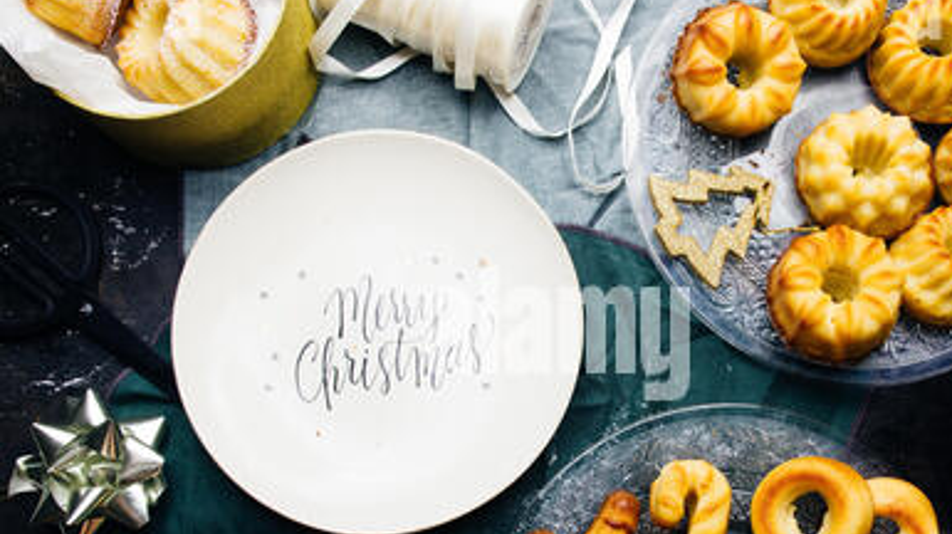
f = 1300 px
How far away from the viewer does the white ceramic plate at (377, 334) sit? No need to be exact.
The white ceramic plate at (377, 334) sits about 69 centimeters away.
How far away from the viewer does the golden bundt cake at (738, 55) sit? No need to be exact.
The golden bundt cake at (738, 55) sits about 69 centimeters away.
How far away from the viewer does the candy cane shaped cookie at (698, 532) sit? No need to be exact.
The candy cane shaped cookie at (698, 532) sits about 64 centimeters away.
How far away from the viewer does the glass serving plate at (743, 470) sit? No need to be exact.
The glass serving plate at (743, 470) sits about 68 centimeters away.
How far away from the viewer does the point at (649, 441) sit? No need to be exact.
The point at (649, 441) sits about 68 centimeters away.
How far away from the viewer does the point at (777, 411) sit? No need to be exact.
The point at (777, 411) sits about 68 centimeters away.
